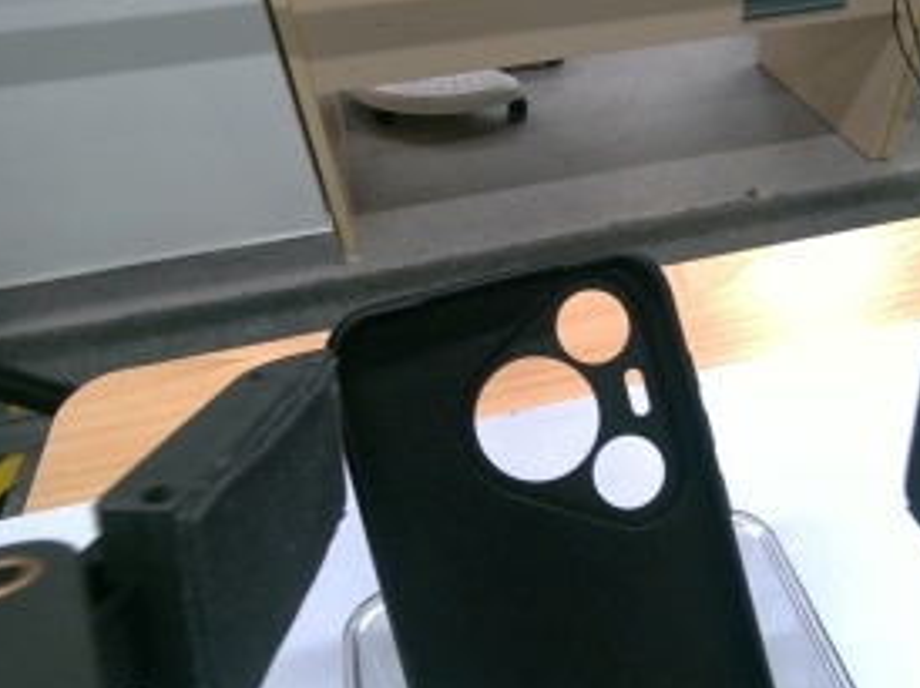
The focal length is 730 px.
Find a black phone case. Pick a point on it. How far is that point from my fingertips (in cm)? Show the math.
Where the fingertips would meet: at (614, 393), depth ≈ 11.4 cm
Black phone case: at (569, 599), depth ≈ 16.6 cm
Forward = object depth - fingertip depth = 16.6 - 11.4 = 5.2 cm
Right of the fingertips ≈ -0.6 cm
Down from the fingertips ≈ 5.1 cm
Distance = sqrt(forward^2 + right^2 + down^2) = sqrt(5.2^2 + (-0.6)^2 + 5.1^2) = 7.3 cm
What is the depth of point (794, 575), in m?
0.244
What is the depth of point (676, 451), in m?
0.171
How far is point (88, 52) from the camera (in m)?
1.074
